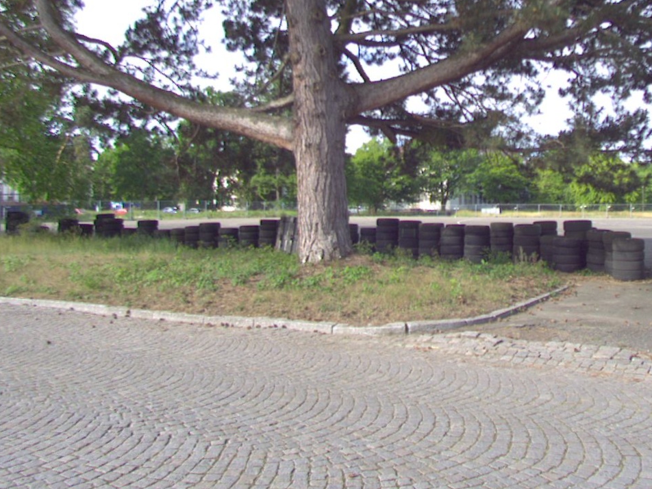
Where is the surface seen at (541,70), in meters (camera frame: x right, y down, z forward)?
(5.47, -4.30, 16.61)

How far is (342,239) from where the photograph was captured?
12.0 m

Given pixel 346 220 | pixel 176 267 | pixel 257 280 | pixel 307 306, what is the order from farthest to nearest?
pixel 176 267, pixel 346 220, pixel 257 280, pixel 307 306

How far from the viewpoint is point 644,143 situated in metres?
14.5

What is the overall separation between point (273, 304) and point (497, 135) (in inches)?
201

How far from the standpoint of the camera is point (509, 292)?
997 cm

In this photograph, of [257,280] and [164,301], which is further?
[257,280]

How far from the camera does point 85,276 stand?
43.0ft

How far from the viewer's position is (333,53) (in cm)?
1199

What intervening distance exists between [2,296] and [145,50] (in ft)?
26.7

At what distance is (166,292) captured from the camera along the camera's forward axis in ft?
36.3

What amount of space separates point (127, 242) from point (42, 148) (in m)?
4.55

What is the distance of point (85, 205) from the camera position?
24047 mm

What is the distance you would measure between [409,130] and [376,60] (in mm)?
6356

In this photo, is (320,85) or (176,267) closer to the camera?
(320,85)

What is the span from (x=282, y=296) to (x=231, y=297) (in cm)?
90

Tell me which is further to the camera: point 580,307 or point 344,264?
point 344,264

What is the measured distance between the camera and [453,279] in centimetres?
1035

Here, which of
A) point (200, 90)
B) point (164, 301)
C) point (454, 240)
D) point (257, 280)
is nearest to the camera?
point (164, 301)

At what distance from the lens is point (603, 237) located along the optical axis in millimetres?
14065

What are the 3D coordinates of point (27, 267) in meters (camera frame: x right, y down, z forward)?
(-5.87, 0.42, 14.73)

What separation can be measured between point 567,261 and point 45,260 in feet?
36.6

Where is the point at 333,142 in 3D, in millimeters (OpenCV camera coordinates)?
(154, -1721, 11855)
